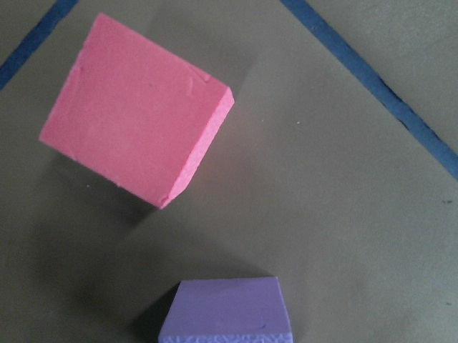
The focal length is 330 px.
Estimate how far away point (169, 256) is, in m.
0.206
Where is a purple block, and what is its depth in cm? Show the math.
Location: (222, 310)
Endpoints: (169, 310), (285, 310)
Apparent span = 285 - 169 = 116 px
True span: about 5.9 cm
Depth = focal length * true span / apparent span = 330 * 5.9 / 116 = 16.8 cm
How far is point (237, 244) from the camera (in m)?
0.203
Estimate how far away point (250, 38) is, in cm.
18.9
